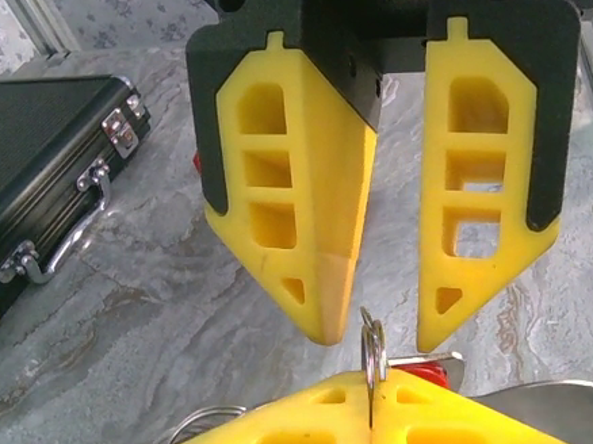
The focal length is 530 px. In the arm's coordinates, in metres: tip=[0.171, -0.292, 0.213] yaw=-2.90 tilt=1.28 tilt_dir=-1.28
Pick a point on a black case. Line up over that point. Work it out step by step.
Black case: pixel (20, 154)
Where the gripper would land: below the image
Gap right in the image ≈ -0.302 m
Gap up in the image ≈ 0.290 m
Image right, in the arm's axes = (cos(yaw), sin(yaw)) = (cos(-2.90), sin(-2.90)) = (-0.971, -0.239)
Image up, in the arm's axes = (-sin(yaw), cos(yaw)) = (0.239, -0.971)
Move = gap right × image right + gap up × image up = -0.302 × (-0.971, -0.239) + 0.290 × (0.239, -0.971) = (0.363, -0.209) m
Goal = tip + move = (0.171, -0.292) + (0.363, -0.209) = (0.534, -0.501) m
Length of the move = √(0.363² + (-0.209)²) = 0.419 m
Lined up before the move (within 0.02 m)? 0.419 ≥ 0.02, so no
